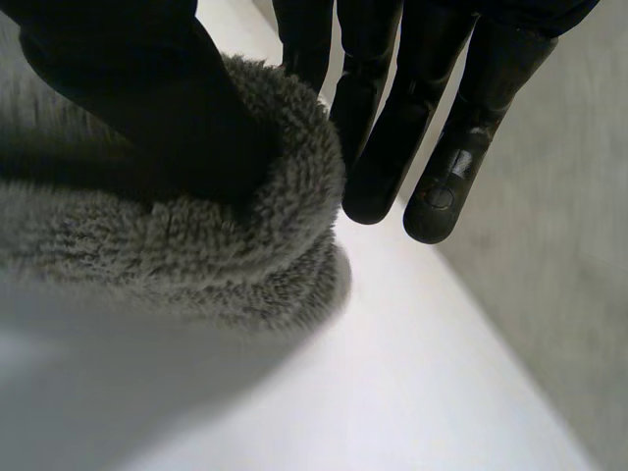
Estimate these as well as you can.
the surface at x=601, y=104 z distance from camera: 21.2 in
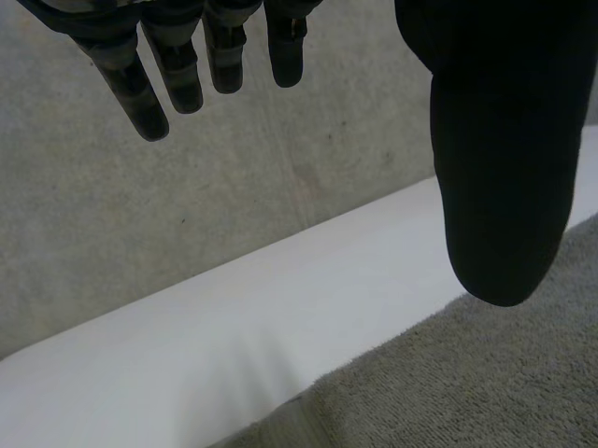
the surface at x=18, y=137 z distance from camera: 21.2 in
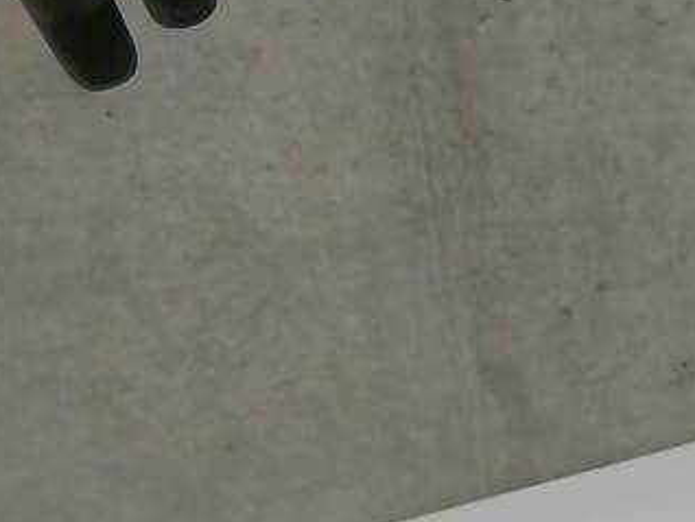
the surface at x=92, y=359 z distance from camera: 26.9 in
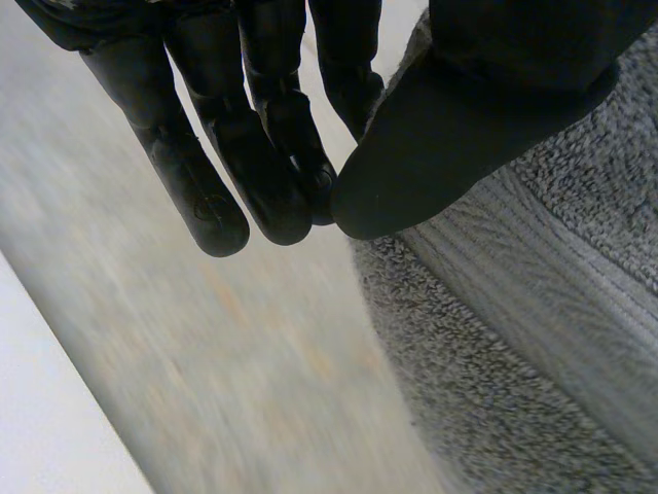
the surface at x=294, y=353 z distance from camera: 23.3 in
